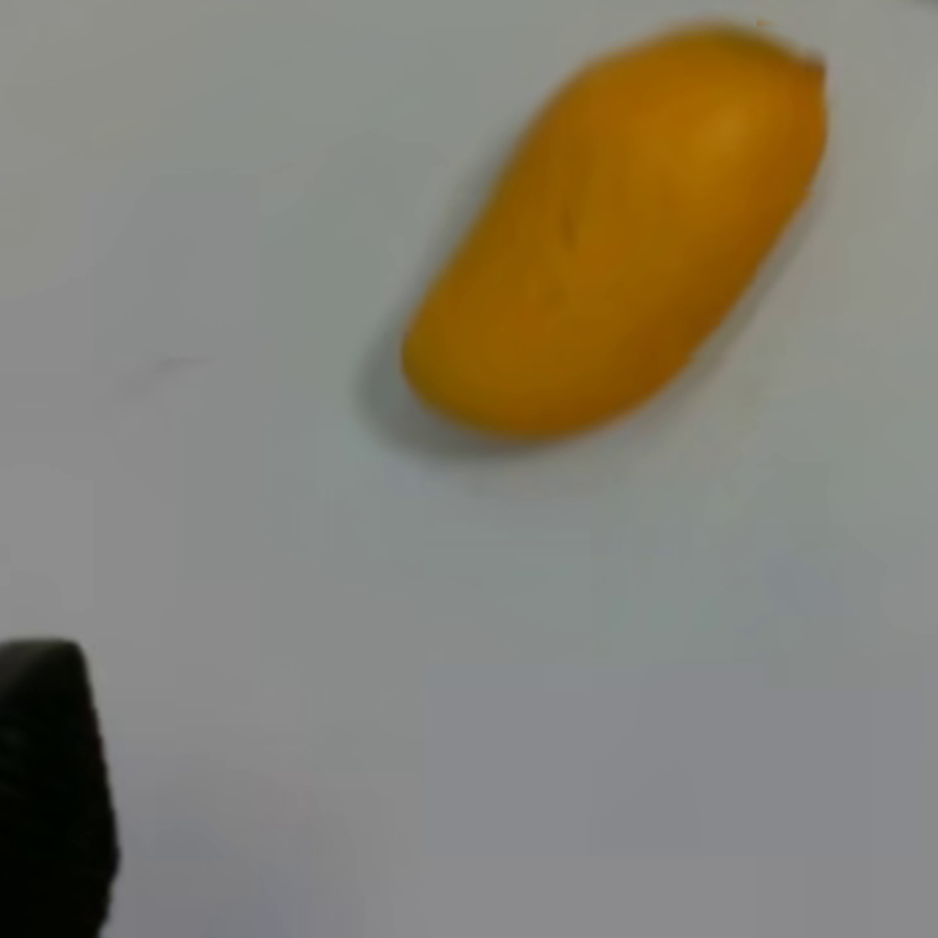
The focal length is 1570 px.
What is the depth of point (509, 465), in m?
0.413
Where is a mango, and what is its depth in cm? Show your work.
Position in the image: (620, 226)
Edges: (490, 434), (752, 33)
Apparent size = √((752 - 490)² + (434 - 33)²) = 479 px
Actual size ≈ 11.3 cm
Distance from the camera = focal length × actual size / apparent size = 1570 × 11.3 / 479 = 37.0 cm
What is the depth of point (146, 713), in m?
0.424
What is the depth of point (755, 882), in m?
0.387
